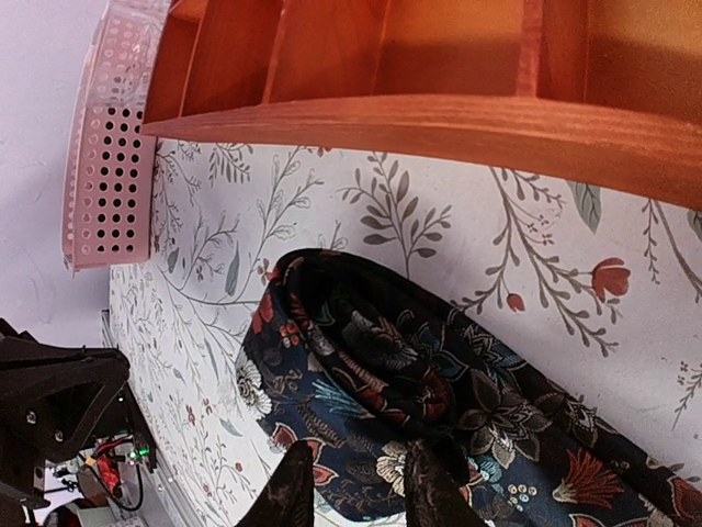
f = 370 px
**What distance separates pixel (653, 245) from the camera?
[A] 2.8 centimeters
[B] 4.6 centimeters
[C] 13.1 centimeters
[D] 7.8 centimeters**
[D]

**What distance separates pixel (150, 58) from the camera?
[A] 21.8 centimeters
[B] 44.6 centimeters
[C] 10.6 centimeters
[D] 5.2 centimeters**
[A]

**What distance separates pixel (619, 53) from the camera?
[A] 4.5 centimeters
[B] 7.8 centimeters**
[B]

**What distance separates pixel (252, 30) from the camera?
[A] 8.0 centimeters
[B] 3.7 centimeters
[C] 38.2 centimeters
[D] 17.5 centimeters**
[D]

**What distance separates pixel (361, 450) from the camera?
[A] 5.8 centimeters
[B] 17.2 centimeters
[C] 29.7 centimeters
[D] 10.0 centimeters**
[D]

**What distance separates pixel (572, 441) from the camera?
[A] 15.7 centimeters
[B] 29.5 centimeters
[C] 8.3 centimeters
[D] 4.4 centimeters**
[C]

